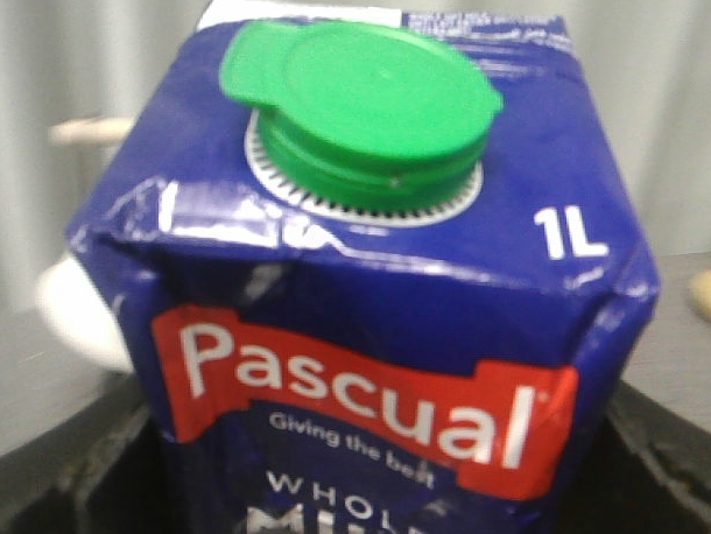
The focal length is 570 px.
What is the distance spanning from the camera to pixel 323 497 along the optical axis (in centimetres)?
8.4

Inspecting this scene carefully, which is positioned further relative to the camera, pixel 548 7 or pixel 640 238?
pixel 548 7

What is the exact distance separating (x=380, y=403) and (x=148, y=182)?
0.121 ft

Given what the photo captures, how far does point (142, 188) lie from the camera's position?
0.063 metres

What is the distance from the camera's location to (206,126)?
7.0cm

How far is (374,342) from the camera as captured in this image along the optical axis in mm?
63

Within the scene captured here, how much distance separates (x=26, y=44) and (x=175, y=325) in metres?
0.458

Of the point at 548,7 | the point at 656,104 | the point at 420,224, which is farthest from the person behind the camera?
the point at 656,104

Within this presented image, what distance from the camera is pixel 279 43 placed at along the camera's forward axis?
67 millimetres

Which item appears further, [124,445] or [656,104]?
[656,104]

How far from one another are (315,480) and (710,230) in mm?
725

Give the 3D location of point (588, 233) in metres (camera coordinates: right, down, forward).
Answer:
(0.024, -0.004, 0.060)

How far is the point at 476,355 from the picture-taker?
6.1 centimetres

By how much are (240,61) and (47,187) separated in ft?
1.566

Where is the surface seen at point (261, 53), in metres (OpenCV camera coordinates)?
(-0.011, -0.025, 0.066)

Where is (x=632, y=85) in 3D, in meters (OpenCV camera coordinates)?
(0.267, -0.175, 0.546)

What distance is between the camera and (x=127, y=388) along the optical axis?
0.085m

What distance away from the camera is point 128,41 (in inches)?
17.14

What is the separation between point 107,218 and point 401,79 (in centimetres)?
3.5

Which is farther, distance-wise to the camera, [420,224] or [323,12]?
[323,12]

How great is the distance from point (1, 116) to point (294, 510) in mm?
456

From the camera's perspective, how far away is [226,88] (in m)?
0.062

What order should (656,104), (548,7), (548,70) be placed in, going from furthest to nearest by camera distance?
(656,104) > (548,7) > (548,70)
